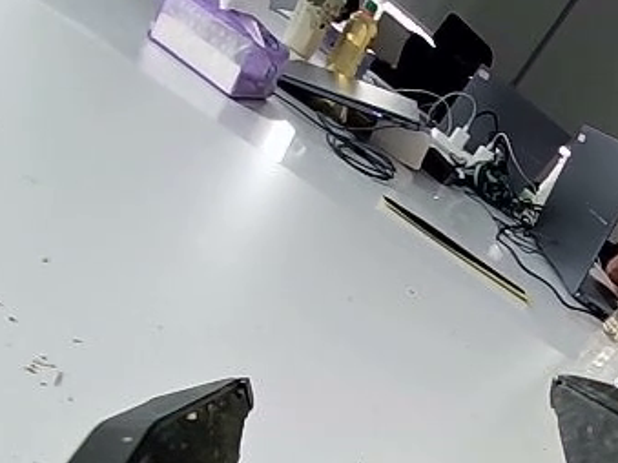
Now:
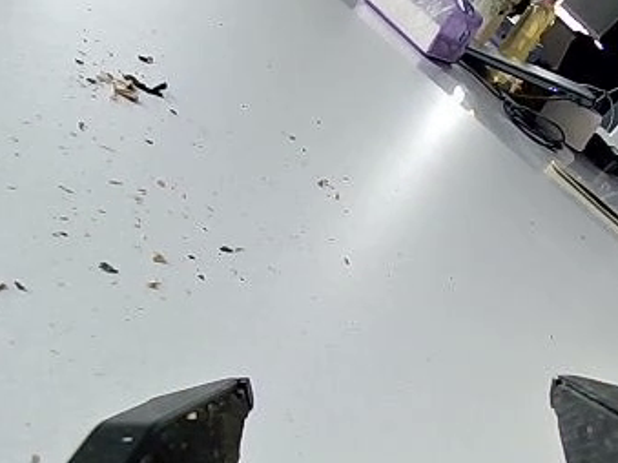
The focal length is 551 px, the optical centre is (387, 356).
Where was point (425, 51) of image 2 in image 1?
[229, 93]
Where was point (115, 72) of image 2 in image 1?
out of view
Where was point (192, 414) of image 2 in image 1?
on the gripper
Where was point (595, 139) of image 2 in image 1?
[431, 154]
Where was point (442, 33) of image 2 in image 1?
[244, 73]
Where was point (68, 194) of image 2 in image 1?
out of view
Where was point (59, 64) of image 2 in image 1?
out of view
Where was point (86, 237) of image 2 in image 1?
out of view
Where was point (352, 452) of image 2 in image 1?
out of view
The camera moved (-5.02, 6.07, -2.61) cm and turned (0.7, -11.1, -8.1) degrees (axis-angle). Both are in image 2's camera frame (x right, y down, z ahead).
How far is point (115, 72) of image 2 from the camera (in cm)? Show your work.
Match in image 1: out of view, so can't triangulate
Depth: about 17.6 cm
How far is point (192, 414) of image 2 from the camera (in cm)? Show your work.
Match in image 1: it moves with the camera, so can't triangulate
Depth: about 7.8 cm
